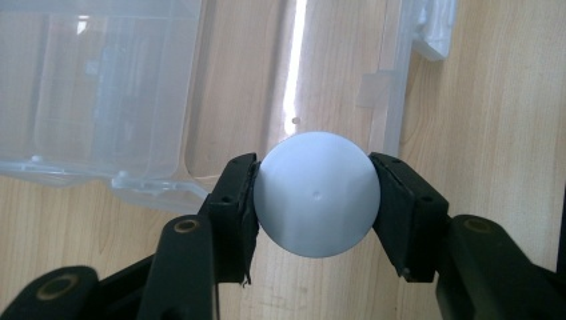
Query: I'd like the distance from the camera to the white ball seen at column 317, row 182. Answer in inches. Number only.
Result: 3.4
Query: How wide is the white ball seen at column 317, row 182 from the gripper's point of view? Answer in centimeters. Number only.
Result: 3.9
